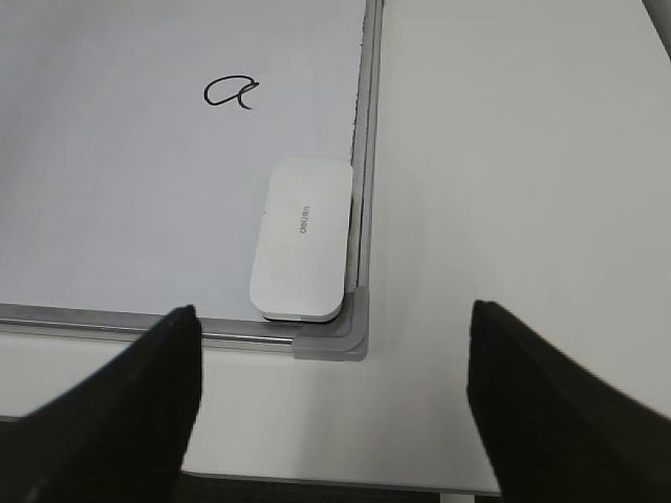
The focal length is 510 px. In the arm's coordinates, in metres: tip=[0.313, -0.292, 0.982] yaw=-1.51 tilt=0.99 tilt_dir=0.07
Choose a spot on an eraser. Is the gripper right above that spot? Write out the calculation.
Eraser: at (302, 240)
Where the gripper would land: (329, 469)
Gap right in the image ≈ -0.018 m
Gap up in the image ≈ 0.139 m
Image right, in the arm's axes = (cos(yaw), sin(yaw)) = (cos(-1.51), sin(-1.51)) = (0.061, -0.998)
Image up, in the arm's axes = (-sin(yaw), cos(yaw)) = (0.998, 0.061)
Move = gap right · image right + gap up · image up = -0.018 · (0.061, -0.998) + 0.139 · (0.998, 0.061) = (0.138, 0.026) m
Goal = tip + move = (0.313, -0.292) + (0.138, 0.026) = (0.451, -0.266) m
Distance to move = √(0.138² + 0.026²) = 0.140 m
Lined up (within 0.02 m)? 0.140 ≥ 0.02, so no
